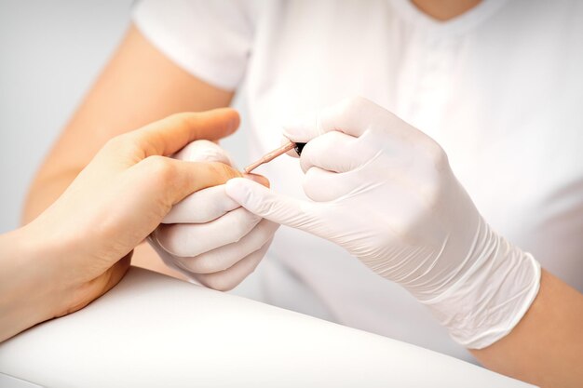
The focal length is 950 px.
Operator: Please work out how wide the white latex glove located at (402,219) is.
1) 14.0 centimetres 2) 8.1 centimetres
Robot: 2)
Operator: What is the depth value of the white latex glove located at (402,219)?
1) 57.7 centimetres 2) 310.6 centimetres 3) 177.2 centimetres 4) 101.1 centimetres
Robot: 1)
